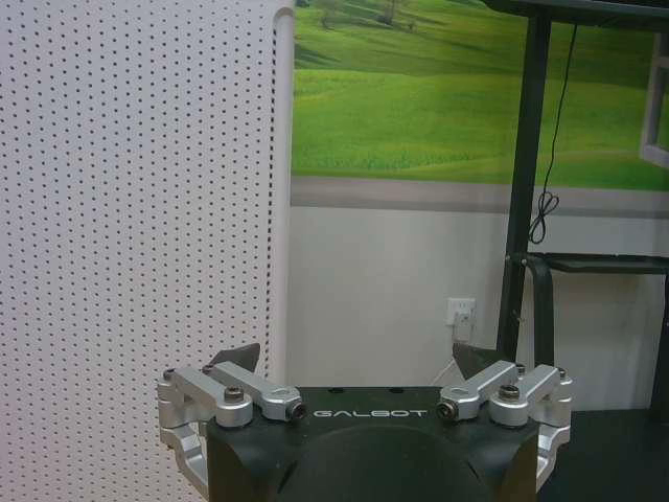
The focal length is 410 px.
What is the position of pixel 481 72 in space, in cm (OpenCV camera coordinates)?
(41.1, -52.3, 115.7)

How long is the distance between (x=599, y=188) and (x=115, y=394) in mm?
1356

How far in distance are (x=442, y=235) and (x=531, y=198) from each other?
258 mm

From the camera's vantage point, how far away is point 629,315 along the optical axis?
4.284 ft

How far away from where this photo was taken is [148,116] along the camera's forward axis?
0.601 m

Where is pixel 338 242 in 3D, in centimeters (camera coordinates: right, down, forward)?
(0.7, -4.5, 119.0)

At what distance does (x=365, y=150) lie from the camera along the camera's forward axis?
1.159 meters

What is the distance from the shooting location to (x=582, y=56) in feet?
3.854

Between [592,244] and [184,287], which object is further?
[592,244]

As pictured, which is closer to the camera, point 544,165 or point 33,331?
point 33,331

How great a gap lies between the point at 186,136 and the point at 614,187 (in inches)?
48.75

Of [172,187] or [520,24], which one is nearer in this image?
[172,187]

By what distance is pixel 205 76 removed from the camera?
60.2cm

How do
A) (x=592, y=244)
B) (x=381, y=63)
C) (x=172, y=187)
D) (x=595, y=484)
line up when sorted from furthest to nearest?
1. (x=592, y=244)
2. (x=381, y=63)
3. (x=595, y=484)
4. (x=172, y=187)

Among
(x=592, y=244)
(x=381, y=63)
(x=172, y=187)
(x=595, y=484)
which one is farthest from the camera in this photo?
(x=592, y=244)

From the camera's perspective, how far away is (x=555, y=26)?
115.2cm

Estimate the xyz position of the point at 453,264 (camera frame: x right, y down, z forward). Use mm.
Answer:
(350, 18, 1229)

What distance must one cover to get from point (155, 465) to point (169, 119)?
0.554m

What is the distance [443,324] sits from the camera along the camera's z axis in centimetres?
125.4

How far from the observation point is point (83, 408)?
2.136 ft

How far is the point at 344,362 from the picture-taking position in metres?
1.245

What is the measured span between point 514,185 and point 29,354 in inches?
43.35

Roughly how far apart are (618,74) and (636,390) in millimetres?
995
